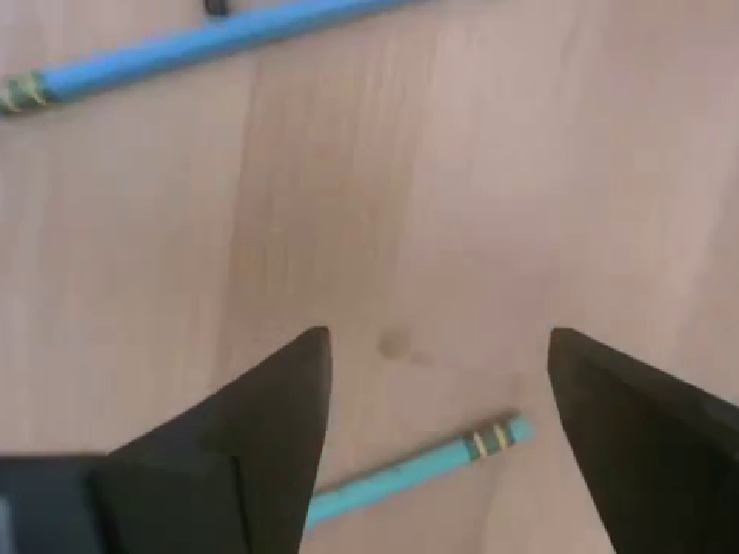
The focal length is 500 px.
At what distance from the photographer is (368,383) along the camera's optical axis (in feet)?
0.483

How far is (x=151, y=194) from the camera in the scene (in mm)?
131

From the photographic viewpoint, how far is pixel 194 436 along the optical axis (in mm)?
63

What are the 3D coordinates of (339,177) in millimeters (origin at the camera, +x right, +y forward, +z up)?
(-8, 135, 27)

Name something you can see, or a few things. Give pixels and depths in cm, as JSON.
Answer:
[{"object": "blue pencil", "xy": [411, 474], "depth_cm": 15.4}]

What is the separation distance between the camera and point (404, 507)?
0.156 meters

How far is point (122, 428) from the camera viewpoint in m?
0.143

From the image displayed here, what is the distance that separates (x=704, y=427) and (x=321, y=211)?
0.332ft

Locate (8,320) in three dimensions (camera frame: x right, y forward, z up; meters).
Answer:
(-0.097, 0.135, -0.012)

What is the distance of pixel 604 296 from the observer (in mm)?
148

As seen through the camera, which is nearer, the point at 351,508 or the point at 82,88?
the point at 82,88

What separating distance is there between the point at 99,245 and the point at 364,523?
0.114 metres

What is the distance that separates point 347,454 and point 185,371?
0.177 feet

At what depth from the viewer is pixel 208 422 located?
0.066m

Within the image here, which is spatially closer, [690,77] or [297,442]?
[297,442]

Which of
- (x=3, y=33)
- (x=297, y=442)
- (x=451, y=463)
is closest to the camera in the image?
(x=297, y=442)

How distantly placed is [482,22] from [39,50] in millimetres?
112

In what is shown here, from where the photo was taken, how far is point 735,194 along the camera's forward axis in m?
0.145
